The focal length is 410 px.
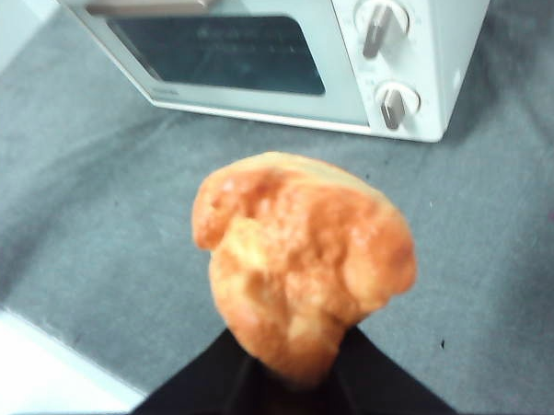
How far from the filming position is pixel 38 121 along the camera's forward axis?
66.9cm

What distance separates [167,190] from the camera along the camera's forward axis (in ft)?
1.611

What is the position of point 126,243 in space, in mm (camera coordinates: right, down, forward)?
(-168, 40, 472)

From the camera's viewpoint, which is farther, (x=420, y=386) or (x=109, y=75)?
(x=109, y=75)

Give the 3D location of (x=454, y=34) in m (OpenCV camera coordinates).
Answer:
(0.133, -0.130, 0.308)

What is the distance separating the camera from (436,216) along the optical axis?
35.4cm

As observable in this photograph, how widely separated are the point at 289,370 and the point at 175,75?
45.0 cm

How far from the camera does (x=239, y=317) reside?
0.262 ft

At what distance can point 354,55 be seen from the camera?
308mm

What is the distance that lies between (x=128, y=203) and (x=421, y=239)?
0.339 meters

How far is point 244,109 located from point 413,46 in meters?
0.230

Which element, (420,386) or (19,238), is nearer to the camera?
(420,386)

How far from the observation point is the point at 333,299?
81 mm

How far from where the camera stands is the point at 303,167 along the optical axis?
0.096 meters

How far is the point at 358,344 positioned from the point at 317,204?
3.1 cm

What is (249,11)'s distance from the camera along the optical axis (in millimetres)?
317

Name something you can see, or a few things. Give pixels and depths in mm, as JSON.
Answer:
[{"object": "bread", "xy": [301, 258], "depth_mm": 81}]

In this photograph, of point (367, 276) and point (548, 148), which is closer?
point (367, 276)
